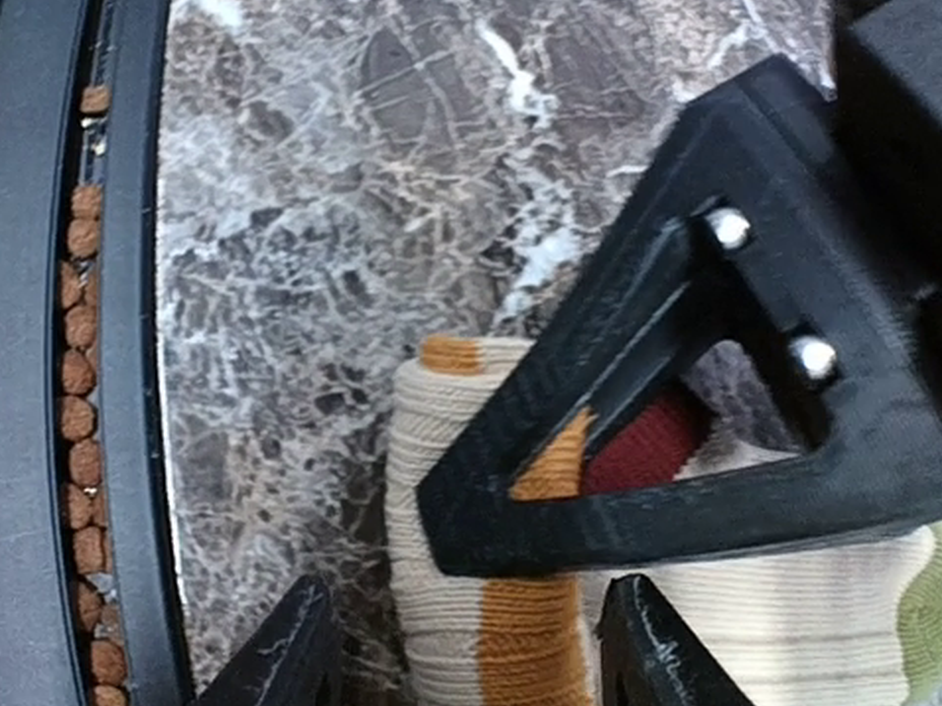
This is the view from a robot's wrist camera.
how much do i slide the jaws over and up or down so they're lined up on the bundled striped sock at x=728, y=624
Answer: Shift it 2.2 inches right and 1.6 inches down.
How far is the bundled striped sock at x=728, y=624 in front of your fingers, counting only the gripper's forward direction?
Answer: Around 0.8 inches to go.
